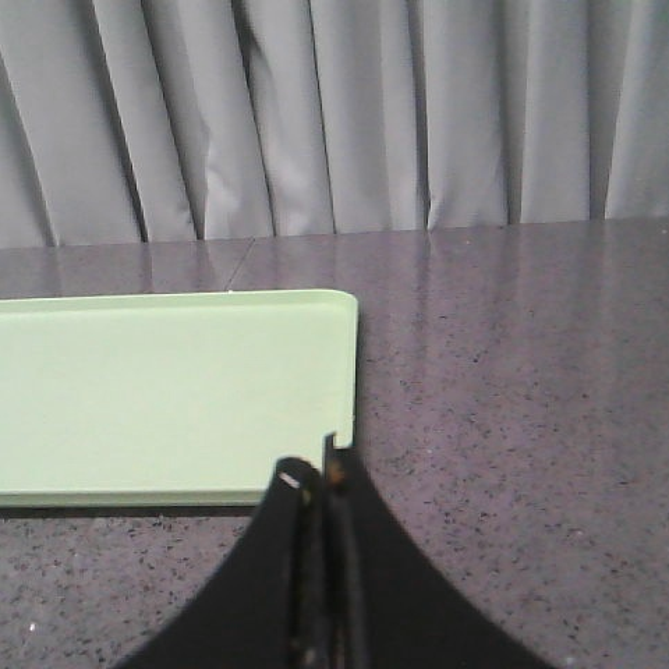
Tell the distance of the fingers tips to the tray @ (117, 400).
Estimated at 29.8 centimeters.
